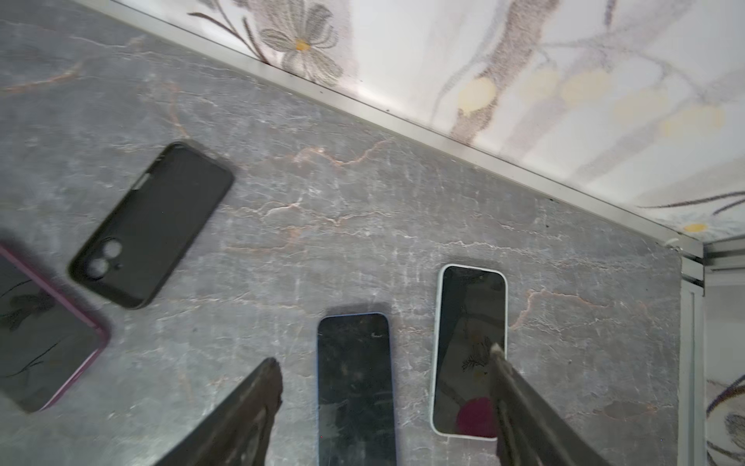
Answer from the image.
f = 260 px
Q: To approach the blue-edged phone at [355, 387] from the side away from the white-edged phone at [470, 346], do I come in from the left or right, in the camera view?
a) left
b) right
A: a)
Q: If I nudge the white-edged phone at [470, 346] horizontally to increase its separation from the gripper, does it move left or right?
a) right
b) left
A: a)
